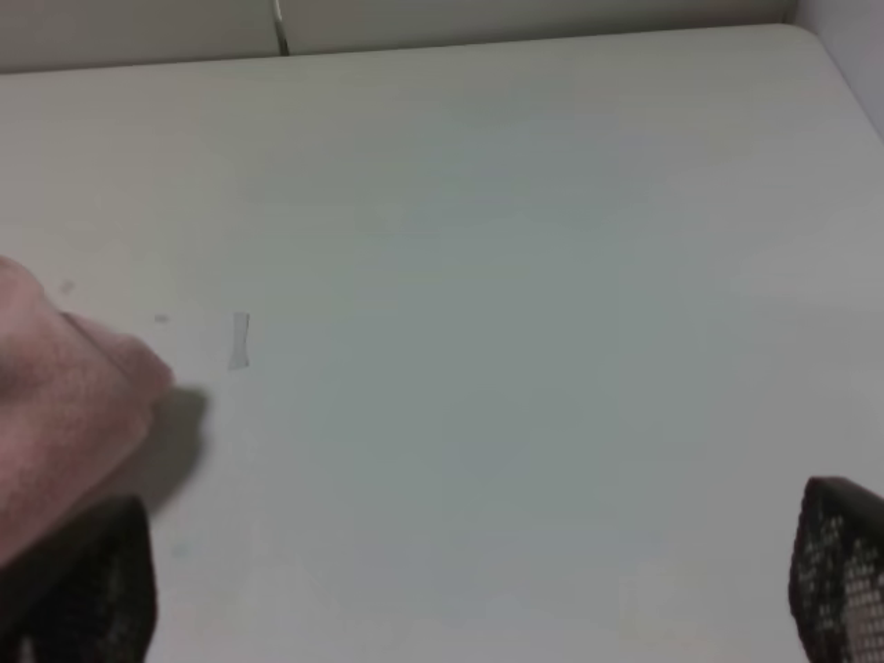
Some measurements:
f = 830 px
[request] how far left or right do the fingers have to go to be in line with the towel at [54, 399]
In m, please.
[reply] left by 0.162 m
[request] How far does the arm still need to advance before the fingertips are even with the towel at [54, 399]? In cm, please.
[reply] approx. 21.2 cm
